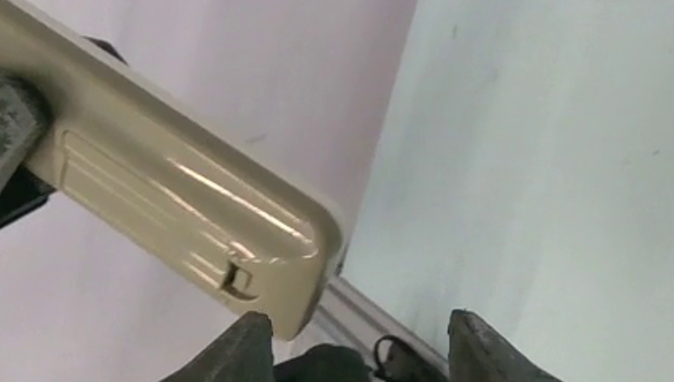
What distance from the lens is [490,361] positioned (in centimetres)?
10.8

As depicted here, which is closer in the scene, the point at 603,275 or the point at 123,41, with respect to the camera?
the point at 603,275

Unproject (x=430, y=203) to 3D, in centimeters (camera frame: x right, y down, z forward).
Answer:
(8.8, 1.2, 64.4)

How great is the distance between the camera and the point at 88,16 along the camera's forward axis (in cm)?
67.8

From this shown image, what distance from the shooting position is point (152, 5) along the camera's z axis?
0.698 m

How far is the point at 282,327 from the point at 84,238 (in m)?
0.593

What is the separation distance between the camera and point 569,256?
1.568 feet

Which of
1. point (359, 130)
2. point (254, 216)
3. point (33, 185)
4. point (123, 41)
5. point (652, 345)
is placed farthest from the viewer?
point (359, 130)

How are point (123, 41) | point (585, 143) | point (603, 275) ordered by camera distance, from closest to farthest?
point (603, 275) → point (585, 143) → point (123, 41)

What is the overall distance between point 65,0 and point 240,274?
0.571 m

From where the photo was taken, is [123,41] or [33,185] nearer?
[33,185]

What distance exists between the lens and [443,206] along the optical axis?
0.626 meters

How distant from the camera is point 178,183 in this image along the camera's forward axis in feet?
0.589

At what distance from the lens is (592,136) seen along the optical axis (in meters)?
0.484

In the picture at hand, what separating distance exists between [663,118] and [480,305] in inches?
7.95

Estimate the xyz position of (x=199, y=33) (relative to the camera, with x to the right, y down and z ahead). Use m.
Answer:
(-0.138, -0.158, 0.721)

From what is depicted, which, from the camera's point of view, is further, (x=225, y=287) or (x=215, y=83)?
(x=215, y=83)

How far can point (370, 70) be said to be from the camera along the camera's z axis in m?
0.804

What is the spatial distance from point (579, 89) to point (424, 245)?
0.679 ft

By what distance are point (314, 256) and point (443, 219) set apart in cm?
46.2

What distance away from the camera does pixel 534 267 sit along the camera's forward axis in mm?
508

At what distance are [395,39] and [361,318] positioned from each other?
0.320m

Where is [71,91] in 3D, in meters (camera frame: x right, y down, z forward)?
(-0.069, -0.026, 0.186)
